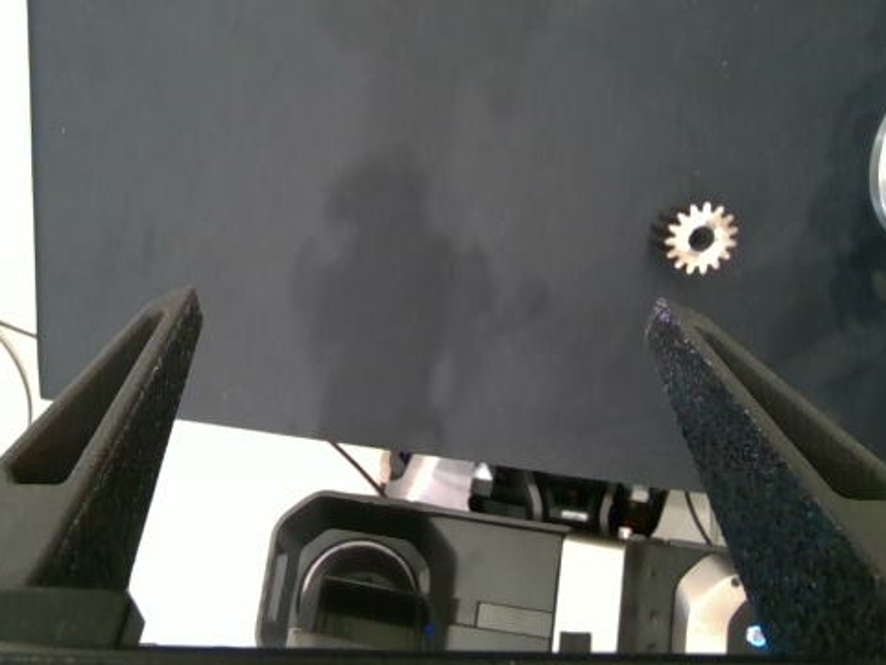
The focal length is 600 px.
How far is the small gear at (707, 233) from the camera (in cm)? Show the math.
Physical span ≈ 4.1 cm
Edge pixels: (665, 251), (731, 223)
Span in the image = √((731 − 665)² + (251 − 223)²) = 72 px
Depth = focal length × physical span ÷ span in the image = 600 × 4.1 ÷ 72 = 34.2 cm
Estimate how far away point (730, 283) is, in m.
0.38
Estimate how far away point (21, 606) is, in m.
0.06
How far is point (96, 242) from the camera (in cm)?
39.1
